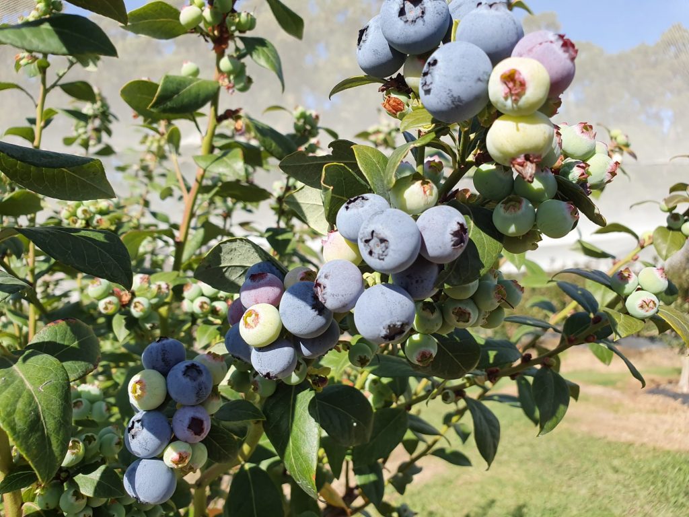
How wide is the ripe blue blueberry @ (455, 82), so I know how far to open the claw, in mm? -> Around 16 millimeters.
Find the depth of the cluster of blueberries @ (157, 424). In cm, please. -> Around 19.5 centimeters.
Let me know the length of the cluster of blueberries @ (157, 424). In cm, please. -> Around 4.7 centimeters.
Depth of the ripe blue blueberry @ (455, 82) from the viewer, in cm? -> Around 15.3 centimeters.
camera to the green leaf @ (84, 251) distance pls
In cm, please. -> Around 20.7 centimeters.
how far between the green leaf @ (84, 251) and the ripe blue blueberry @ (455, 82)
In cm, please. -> Around 12.4 centimeters.
